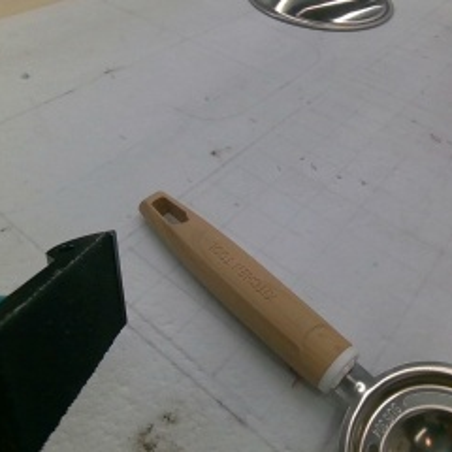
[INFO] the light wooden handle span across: 2.2 centimetres
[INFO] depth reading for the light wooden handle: 15.3 centimetres
